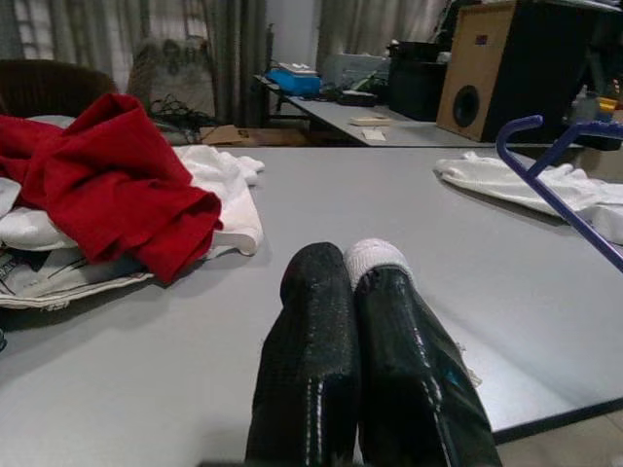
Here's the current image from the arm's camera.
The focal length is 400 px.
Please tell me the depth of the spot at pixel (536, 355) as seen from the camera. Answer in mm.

324 mm

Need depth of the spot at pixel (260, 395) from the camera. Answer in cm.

6.0 cm

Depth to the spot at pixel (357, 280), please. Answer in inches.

3.1 in

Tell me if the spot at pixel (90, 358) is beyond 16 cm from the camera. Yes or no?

yes

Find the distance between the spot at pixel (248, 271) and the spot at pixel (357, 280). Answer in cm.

32.5 cm

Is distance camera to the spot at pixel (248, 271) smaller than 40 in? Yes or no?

yes

